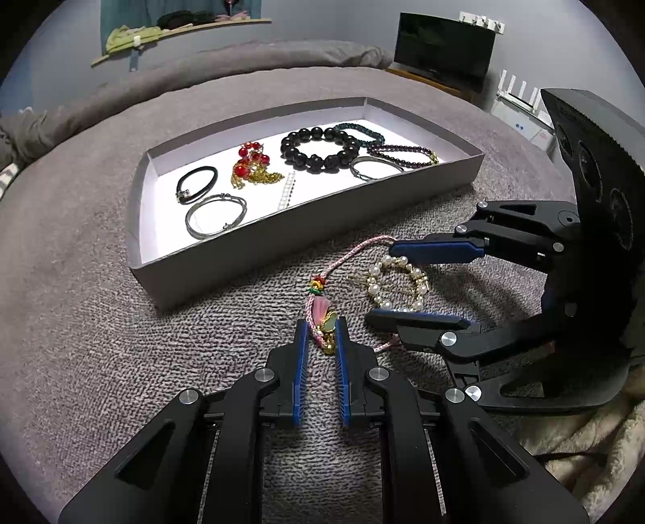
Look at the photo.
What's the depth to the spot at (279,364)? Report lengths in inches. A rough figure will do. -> 3 in
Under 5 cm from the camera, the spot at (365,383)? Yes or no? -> no
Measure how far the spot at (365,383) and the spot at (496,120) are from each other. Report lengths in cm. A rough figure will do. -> 81 cm
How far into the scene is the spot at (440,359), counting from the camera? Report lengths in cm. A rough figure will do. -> 13 cm
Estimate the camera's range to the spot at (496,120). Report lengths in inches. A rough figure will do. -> 20 in
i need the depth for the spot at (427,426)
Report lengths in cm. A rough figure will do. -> 6 cm
